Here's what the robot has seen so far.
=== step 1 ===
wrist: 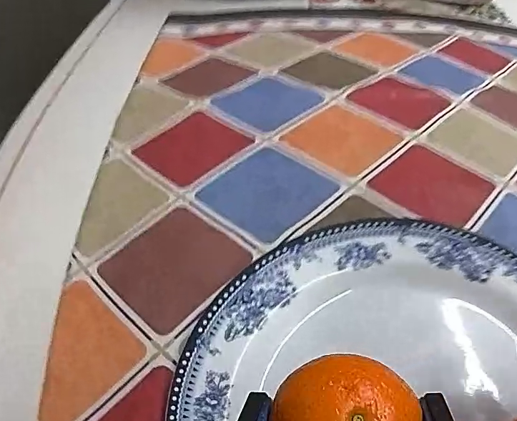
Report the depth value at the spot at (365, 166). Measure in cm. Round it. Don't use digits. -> twenty-eight centimetres
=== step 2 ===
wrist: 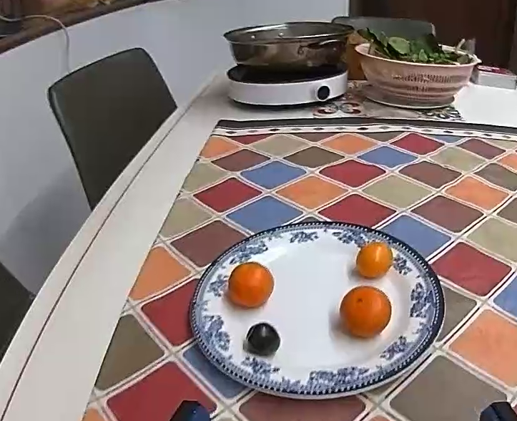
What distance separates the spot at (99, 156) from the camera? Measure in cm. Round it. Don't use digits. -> eighty-five centimetres
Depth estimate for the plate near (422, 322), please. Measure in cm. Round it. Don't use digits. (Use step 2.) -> thirty-two centimetres
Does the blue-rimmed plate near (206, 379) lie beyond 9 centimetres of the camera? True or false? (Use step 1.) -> true
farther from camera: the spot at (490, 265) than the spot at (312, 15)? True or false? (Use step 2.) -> false
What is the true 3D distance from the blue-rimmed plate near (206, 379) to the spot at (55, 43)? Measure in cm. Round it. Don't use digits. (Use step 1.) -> sixty-four centimetres
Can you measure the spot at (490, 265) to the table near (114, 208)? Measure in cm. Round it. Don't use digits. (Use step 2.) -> forty-six centimetres
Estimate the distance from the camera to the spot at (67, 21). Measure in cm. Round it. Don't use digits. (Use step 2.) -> one hundred twenty-two centimetres
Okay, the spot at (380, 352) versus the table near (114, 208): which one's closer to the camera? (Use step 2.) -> the spot at (380, 352)
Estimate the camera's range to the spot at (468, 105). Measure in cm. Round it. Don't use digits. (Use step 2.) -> eighty-four centimetres
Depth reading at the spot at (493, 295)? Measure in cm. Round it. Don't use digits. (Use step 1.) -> twenty centimetres
